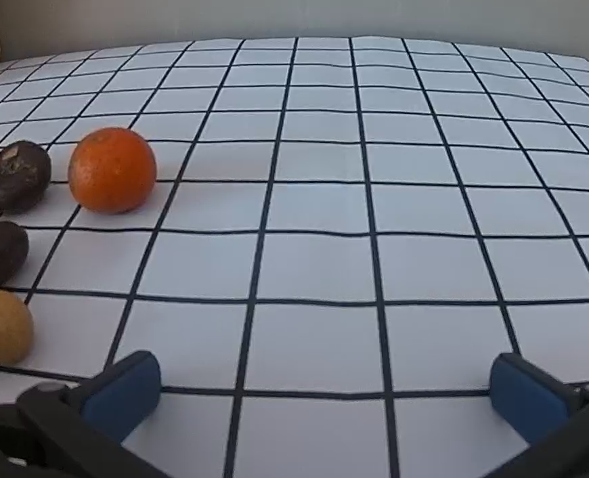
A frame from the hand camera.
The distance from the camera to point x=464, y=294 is 184 mm.
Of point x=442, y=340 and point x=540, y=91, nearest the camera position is point x=442, y=340.
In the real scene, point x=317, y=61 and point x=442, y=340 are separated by 277 mm, point to point.
